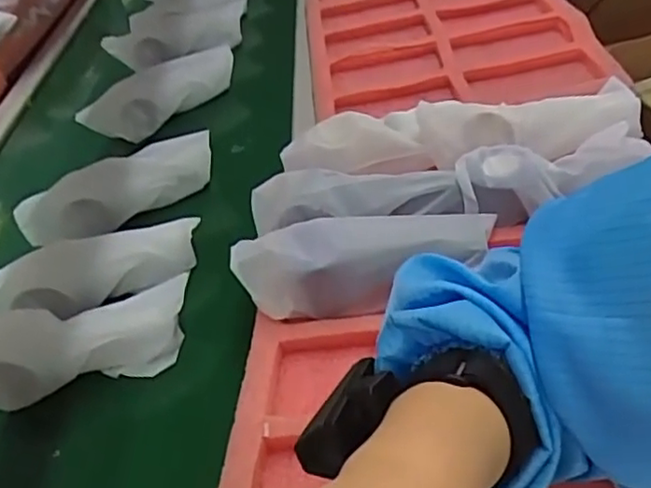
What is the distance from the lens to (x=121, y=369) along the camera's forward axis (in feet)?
1.706

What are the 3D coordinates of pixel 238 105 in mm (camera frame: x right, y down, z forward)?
(-114, -182, 846)

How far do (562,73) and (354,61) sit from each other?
0.251m

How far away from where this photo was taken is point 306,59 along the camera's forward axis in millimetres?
822

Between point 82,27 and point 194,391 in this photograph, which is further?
point 82,27

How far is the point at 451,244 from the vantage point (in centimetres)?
46.9

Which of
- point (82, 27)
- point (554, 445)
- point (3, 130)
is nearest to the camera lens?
point (554, 445)

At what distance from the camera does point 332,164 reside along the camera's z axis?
574 mm

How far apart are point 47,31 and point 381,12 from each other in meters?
0.567

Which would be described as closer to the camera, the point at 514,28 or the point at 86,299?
the point at 86,299

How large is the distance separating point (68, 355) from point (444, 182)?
1.054 feet

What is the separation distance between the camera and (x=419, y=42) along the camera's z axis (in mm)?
794

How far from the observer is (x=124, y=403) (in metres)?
0.545

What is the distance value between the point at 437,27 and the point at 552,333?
63.6 centimetres

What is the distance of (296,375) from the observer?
0.473 metres

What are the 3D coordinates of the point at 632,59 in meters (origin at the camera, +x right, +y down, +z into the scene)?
(0.546, -0.329, 1.113)

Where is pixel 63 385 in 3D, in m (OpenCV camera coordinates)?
(-0.209, 0.114, 0.520)

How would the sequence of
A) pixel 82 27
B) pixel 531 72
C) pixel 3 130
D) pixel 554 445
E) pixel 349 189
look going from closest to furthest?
pixel 554 445 < pixel 349 189 < pixel 531 72 < pixel 3 130 < pixel 82 27

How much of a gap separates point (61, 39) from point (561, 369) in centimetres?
103.8

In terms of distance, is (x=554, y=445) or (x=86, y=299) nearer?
(x=554, y=445)

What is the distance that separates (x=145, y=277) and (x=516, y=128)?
0.350 m

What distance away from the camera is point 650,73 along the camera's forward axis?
113.6cm

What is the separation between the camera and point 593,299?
28.3 cm
